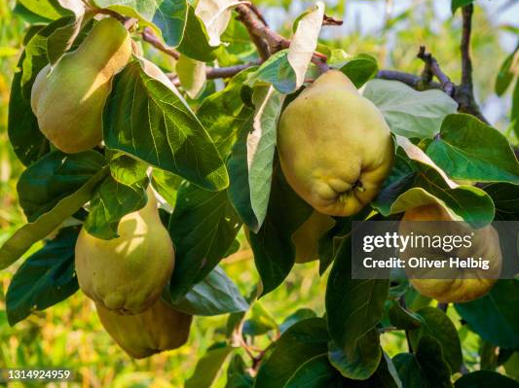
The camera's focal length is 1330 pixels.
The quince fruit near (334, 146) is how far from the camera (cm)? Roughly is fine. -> 84 centimeters.
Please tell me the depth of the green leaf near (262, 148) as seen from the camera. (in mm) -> 859 millimeters.
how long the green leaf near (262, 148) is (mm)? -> 90 millimeters.
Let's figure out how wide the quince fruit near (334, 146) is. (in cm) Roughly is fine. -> 7 centimeters.
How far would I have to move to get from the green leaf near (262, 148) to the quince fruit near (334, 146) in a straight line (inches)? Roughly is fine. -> 2 inches.
